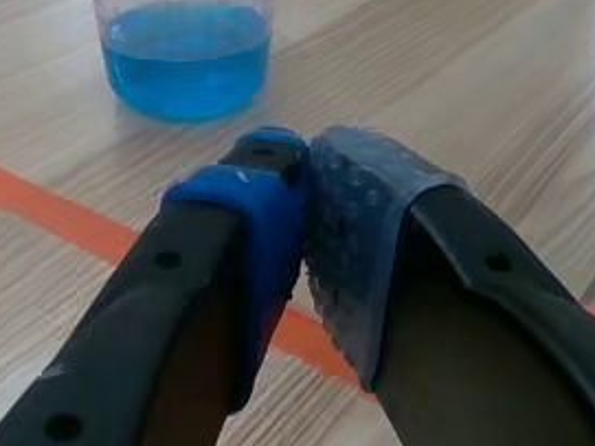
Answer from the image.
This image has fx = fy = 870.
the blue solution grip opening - 72 mm
